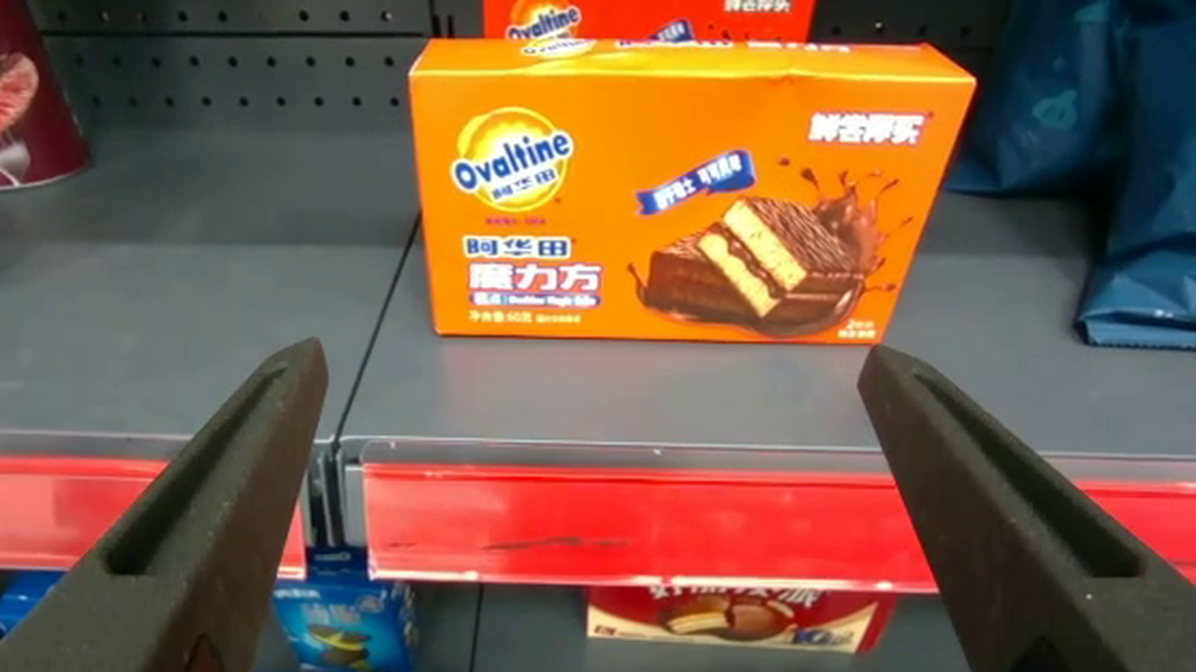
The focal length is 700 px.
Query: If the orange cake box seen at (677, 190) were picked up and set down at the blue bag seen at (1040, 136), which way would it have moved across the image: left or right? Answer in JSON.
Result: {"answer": "right"}
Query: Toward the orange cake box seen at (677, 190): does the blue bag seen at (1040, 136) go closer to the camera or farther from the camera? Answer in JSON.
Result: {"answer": "closer"}
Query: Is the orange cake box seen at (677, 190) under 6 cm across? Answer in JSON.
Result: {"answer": false}
